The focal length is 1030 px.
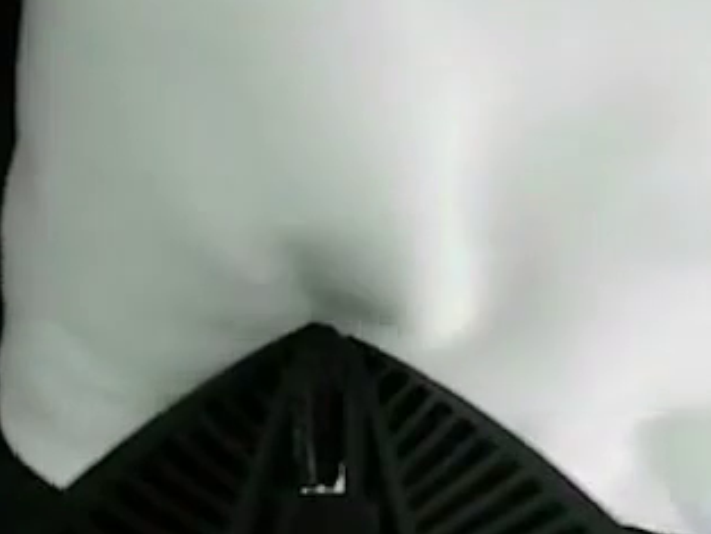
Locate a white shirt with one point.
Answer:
[562, 76]

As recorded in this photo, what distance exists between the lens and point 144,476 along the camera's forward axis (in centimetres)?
10.6

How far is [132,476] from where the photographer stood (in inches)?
4.13

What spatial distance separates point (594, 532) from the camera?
9.7 cm

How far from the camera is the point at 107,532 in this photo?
9.8 centimetres

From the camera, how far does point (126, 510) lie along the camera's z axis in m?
0.101

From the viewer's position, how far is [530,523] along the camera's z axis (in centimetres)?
9.9
